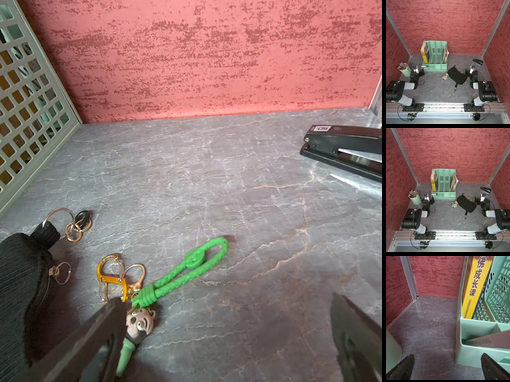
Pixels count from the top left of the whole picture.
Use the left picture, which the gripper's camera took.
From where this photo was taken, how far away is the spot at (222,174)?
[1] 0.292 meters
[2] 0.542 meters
[1] 0.292 meters
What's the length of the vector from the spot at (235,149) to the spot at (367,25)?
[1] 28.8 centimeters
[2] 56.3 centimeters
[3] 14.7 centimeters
[1] 28.8 centimeters
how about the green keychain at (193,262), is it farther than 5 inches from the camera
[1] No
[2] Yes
[2] Yes
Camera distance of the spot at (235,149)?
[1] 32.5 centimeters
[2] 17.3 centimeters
[1] 32.5 centimeters
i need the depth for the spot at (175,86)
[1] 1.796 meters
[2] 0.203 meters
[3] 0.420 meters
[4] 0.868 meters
[3] 0.420 meters
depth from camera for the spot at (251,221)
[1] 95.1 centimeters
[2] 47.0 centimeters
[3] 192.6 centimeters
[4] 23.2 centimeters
[4] 23.2 centimeters
